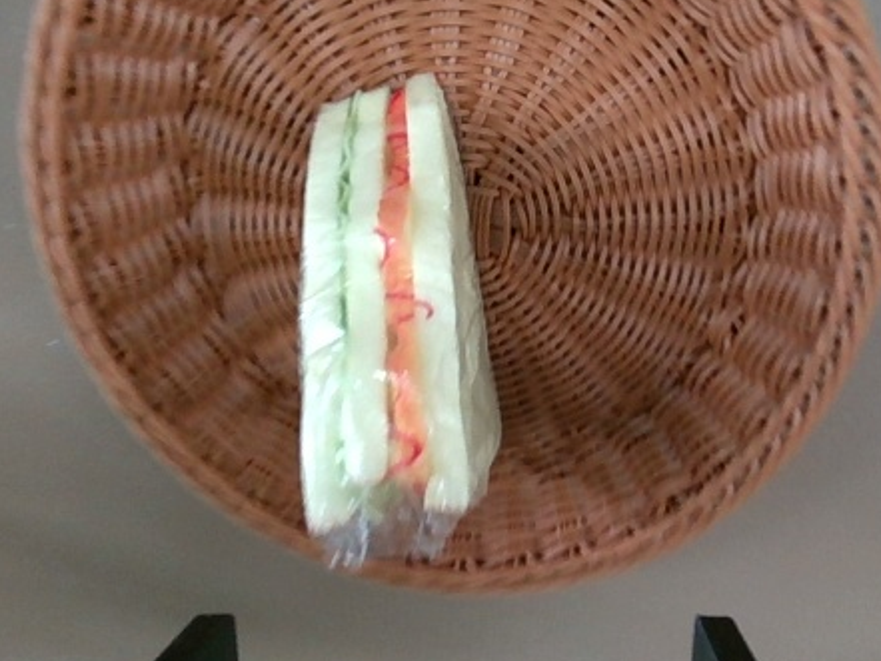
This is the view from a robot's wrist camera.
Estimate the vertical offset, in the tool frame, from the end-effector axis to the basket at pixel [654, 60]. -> Up by 5.7 in.
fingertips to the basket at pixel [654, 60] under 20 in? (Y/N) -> Y.
